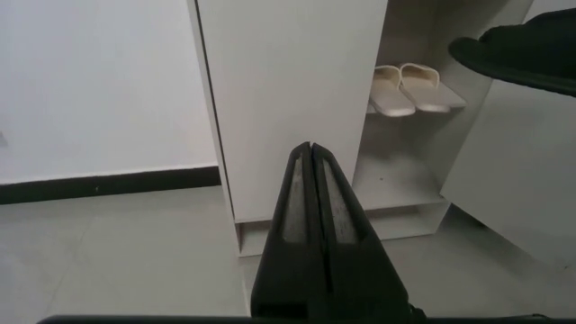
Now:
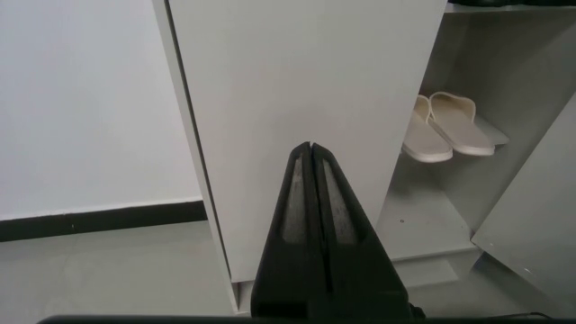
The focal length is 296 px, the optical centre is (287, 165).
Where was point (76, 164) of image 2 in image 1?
[104, 130]
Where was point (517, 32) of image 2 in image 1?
[470, 14]
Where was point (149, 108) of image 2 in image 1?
[168, 80]
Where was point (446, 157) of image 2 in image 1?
[410, 112]
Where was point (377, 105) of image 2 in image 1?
[348, 61]
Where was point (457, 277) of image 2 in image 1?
[430, 230]
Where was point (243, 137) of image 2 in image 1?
[248, 84]
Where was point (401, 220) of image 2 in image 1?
[381, 178]
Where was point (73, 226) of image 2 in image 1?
[98, 188]
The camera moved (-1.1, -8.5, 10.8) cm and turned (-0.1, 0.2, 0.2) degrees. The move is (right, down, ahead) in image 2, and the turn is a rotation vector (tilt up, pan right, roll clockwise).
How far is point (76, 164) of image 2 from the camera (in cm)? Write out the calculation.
Match in image 1: (104, 130)
Lens distortion: small
Without the rotation = (104, 130) rotated by (0.1, -0.2, -0.2) degrees = (102, 130)
Disparity in y = 130 − 164 = -34 px
Pixels from centre = 130 − 165 = -35 px
Depth = (focal length × move down − pixels from centre × move ahead) ÷ disparity = (296 × (-8.5) − (-35) × 10.8) ÷ (-34) = (-2516 − (-378)) ÷ (-34) = -2138 ÷ (-34) = 62.9 cm
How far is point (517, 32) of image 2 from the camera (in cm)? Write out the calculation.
Match in image 1: (470, 14)
Lens distortion: small
Without the rotation = (470, 14) rotated by (0.1, -0.2, -0.2) degrees = (468, 13)
Disparity in x = 468 − 517 = -49 px
Pixels from centre = 468 − 287 = 181 px
Depth = (focal length × move right − pixels from centre × move ahead) ÷ disparity = (296 × (-1.1) − 181 × 10.8) ÷ (-49) = (-325.6 − 1954.8) ÷ (-49) = -2280.4 ÷ (-49) = 46.5 cm
